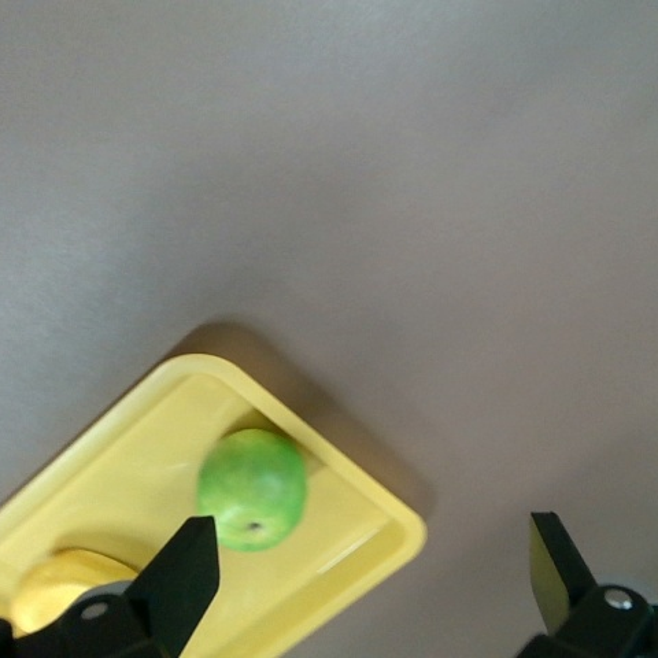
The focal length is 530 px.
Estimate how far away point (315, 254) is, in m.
0.358
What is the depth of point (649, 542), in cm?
54.7
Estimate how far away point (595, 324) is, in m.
0.420
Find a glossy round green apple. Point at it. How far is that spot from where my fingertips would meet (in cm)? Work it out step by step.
Where the fingertips would meet: pixel (374, 524), depth ≈ 16.4 cm
Glossy round green apple: pixel (251, 487), depth ≈ 35.0 cm
Ahead = object depth - fingertip depth = 35.0 - 16.4 = 18.6 cm
Right of the fingertips ≈ -9.4 cm
Down from the fingertips ≈ 4.4 cm
Total distance = √(ahead² + right² + down²) = √(18.6² + (-9.4)² + 4.4²) = 21.3 cm
